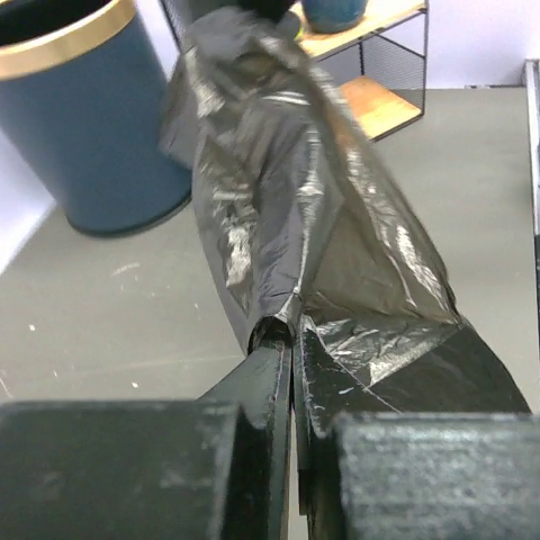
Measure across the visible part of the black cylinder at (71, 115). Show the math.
Real span ≈ 20.1 cm
Edges: (12, 140), (164, 77)
Apparent span = √((164 - 12)² + (140 - 77)²) = 165 px
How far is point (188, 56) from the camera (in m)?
0.224
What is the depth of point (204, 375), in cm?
47.1
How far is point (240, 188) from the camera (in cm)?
18.7
